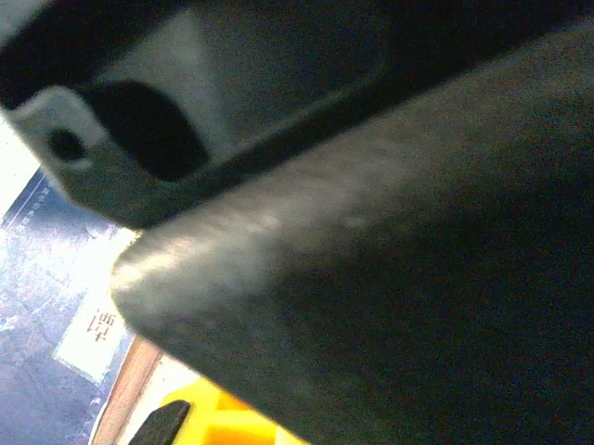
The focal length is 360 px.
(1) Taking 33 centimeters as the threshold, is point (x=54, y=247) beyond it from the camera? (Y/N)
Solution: N
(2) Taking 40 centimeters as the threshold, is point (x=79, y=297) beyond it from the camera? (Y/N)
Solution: N
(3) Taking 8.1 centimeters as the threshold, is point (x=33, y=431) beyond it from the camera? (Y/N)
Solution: Y
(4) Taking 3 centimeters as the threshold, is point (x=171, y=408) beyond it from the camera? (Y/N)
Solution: Y
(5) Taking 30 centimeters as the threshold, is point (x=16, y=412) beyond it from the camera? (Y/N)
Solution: N
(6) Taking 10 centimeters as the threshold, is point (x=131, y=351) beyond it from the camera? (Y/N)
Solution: Y
